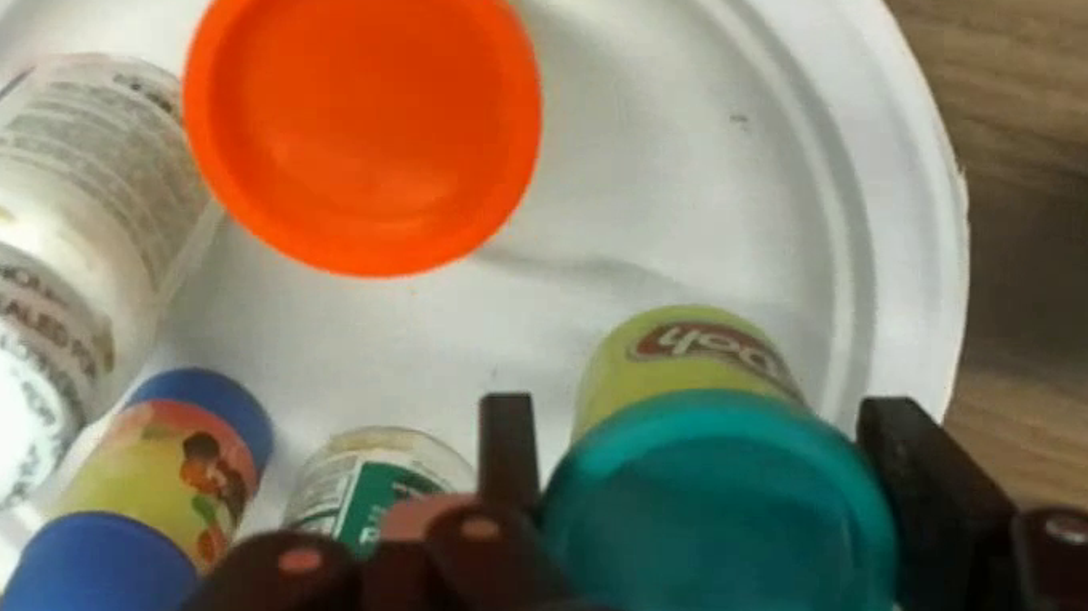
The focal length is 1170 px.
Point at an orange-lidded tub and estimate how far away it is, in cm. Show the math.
Position in the image: (364, 99)
Opposite edges: (191, 149), (537, 55)
Span in pixels = √((537 − 191)² + (149 − 55)²) = 359 px
Real span ≈ 5.0 cm
Depth = focal length × real span ÷ span in pixels = 1170 × 5.0 ÷ 359 = 16.3 cm
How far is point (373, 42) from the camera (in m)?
0.16
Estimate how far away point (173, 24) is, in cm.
21.3
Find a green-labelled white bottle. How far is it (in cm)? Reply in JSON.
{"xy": [380, 475], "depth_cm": 23.8}
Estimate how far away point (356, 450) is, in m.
0.25
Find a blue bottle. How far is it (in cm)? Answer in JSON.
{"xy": [100, 594], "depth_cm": 19.3}
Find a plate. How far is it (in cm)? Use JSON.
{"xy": [676, 141], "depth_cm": 21.8}
